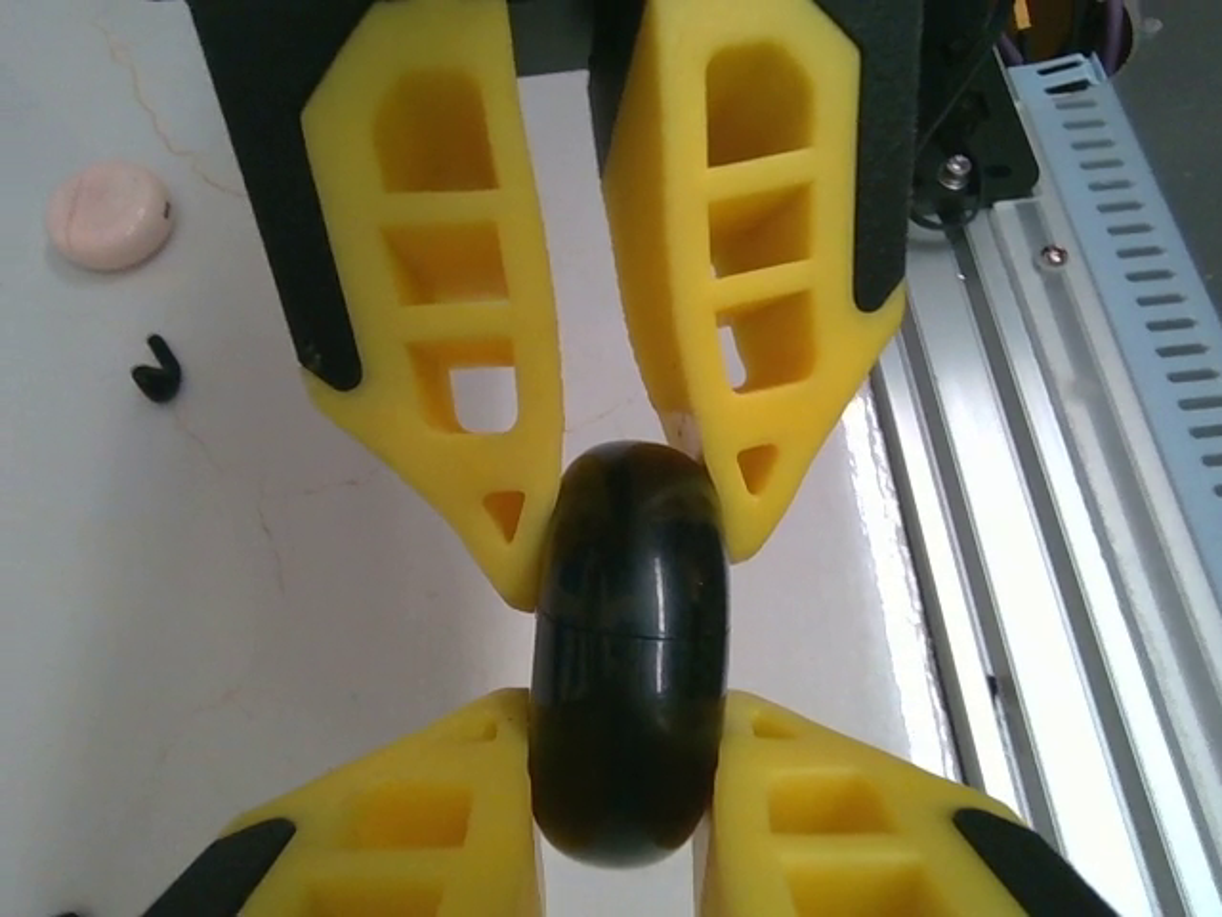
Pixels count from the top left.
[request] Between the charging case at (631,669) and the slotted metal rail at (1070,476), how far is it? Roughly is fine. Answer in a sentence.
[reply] The distance of the slotted metal rail from the charging case is about 25 cm.
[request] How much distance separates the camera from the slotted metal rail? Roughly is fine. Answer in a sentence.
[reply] Seen from the camera, the slotted metal rail lies at a depth of 26 cm.
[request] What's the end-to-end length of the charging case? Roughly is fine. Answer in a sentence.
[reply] The estimate for the length of the charging case is 4 cm.
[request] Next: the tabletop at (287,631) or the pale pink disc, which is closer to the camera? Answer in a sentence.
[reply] In this photo, of the tabletop and the pale pink disc, the one closer to the camera is the tabletop.
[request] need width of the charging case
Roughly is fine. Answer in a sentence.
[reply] The charging case is approximately 2 cm in width.
